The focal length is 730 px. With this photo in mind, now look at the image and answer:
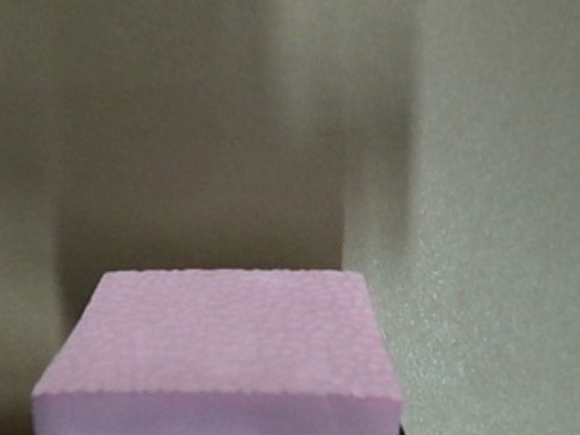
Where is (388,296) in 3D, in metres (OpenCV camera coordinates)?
(0.025, 0.020, 0.192)

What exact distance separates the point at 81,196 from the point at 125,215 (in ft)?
0.039

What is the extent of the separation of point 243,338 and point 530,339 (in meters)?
0.091

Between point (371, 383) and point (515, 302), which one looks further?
point (515, 302)

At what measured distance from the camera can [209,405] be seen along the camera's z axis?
0.390 feet

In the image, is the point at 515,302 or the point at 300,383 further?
the point at 515,302

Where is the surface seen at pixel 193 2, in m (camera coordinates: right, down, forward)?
(-0.024, -0.052, 0.172)

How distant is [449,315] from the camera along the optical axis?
19.3cm

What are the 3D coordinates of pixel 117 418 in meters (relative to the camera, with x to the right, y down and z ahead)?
(-0.027, 0.032, 0.119)

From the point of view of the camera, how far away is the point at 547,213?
186mm

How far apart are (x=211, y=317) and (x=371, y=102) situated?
0.067 meters

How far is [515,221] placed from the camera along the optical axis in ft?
0.612

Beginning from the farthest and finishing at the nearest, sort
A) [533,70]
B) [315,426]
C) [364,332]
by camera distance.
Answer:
[533,70] → [364,332] → [315,426]

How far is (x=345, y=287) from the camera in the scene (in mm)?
168

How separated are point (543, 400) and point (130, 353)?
12.0 centimetres

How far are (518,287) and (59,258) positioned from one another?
0.118 meters

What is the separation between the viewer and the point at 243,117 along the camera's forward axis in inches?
7.05

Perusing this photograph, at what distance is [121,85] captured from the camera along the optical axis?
0.177 metres

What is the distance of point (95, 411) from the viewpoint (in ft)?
0.388

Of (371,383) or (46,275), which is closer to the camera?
(371,383)

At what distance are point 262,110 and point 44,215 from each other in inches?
2.43

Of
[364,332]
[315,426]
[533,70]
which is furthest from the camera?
[533,70]

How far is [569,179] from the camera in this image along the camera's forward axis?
18.4 centimetres
